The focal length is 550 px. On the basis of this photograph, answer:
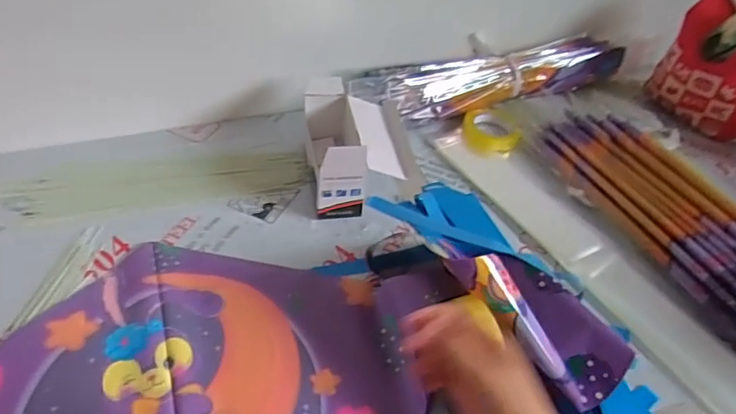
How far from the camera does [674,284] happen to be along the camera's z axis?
0.850 metres

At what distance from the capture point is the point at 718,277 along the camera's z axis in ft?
2.732

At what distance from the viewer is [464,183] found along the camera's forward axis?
0.991 meters

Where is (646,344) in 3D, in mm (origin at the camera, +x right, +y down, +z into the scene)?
(396, 196, 788)

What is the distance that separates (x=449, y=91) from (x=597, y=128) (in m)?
0.300

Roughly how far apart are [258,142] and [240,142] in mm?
35

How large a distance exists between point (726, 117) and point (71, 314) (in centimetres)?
126.2

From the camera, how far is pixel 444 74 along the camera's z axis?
1104 millimetres

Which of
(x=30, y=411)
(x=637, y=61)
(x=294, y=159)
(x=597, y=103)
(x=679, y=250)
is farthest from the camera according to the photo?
(x=637, y=61)

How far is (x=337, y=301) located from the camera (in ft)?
2.614

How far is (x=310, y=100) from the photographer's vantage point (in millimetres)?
978

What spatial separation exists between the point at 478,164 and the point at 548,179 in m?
0.137

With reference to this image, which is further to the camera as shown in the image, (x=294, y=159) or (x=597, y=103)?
(x=597, y=103)

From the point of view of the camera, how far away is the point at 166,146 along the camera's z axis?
104.4 cm

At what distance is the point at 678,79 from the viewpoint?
46.50 inches

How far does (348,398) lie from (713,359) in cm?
51.0

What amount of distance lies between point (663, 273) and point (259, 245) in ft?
2.072

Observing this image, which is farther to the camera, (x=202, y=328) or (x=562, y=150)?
(x=562, y=150)

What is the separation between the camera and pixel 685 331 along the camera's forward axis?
2.600 feet

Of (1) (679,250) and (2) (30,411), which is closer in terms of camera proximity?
(2) (30,411)

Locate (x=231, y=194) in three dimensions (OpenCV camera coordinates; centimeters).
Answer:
(-24.1, -2.3, 97.6)

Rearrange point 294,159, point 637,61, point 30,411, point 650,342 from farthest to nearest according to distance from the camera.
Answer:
point 637,61, point 294,159, point 650,342, point 30,411

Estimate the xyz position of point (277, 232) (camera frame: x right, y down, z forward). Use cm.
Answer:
(-14.5, 4.1, 88.7)
